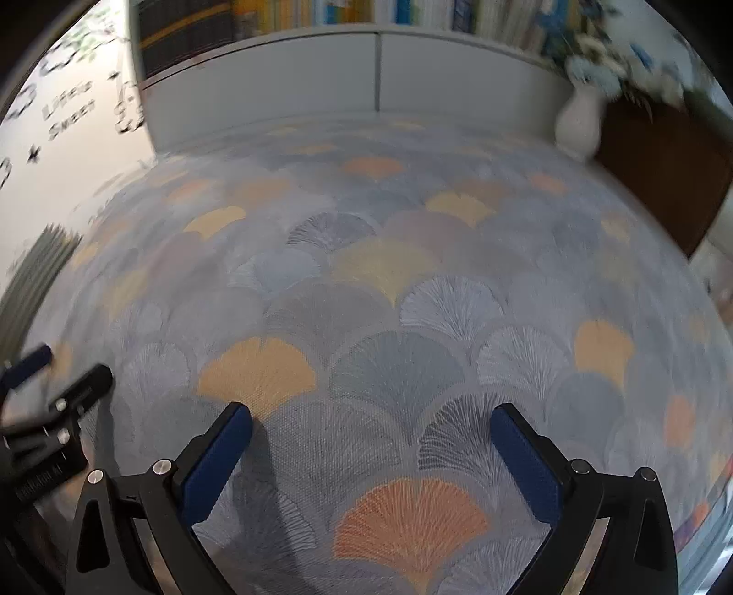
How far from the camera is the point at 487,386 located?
0.112 metres

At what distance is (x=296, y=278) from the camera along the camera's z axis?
148mm

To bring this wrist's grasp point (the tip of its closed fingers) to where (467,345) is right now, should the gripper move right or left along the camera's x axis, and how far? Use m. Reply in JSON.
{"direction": "right", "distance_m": 0.045}

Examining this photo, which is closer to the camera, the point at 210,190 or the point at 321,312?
the point at 321,312

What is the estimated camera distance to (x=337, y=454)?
0.097 metres

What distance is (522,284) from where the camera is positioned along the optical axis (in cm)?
14.7

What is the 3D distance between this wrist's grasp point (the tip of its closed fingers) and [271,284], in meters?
0.079

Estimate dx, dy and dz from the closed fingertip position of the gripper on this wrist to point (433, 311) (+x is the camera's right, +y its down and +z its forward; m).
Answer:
(0.031, -0.041, 0.006)

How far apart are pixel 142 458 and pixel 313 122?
0.458m

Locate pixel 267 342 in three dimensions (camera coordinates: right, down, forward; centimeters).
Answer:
(-4.6, 0.9, 12.5)

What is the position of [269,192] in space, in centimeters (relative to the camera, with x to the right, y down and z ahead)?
(-8.2, -10.7, 20.7)

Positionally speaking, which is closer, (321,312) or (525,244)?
(321,312)

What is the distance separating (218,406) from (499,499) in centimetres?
12.1

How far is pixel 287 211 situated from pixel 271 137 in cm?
22.3

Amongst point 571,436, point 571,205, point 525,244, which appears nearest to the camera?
point 571,436

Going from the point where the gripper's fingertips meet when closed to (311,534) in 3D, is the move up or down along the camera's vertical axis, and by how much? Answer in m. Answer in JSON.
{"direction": "down", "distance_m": 0.040}

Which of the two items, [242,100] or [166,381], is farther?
[242,100]

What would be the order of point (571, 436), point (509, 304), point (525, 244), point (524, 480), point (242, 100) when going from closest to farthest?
point (524, 480), point (571, 436), point (509, 304), point (525, 244), point (242, 100)

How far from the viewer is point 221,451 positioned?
2.99 inches

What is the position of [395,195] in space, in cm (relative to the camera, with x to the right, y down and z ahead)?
(2.1, -9.6, 19.9)

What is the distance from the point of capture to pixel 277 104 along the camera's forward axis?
381 millimetres

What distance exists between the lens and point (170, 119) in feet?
1.137

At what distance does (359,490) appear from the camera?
0.089m

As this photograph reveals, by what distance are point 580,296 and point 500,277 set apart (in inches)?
2.39

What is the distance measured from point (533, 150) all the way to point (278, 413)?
45.9 centimetres

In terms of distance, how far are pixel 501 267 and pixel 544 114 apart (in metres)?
0.532

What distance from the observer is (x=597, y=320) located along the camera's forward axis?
5.20 inches
